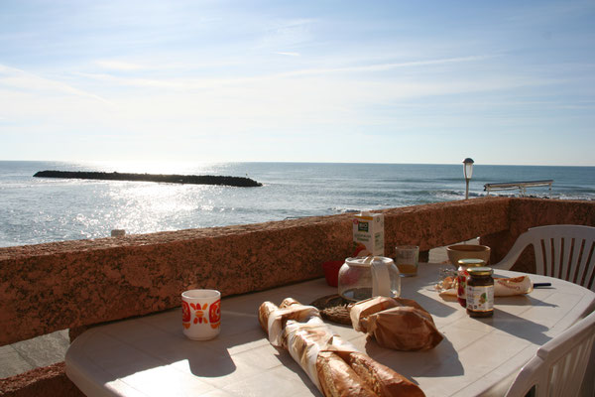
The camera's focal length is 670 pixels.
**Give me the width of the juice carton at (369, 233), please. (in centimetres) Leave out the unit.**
7.9

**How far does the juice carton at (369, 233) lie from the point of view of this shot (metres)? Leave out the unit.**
1.754

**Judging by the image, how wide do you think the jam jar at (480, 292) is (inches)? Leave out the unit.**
2.2

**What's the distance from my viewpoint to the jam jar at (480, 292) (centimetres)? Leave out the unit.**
143.7

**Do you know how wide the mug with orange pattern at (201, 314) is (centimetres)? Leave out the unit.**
7.7

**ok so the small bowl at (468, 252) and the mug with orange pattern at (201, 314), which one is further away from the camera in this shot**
small bowl

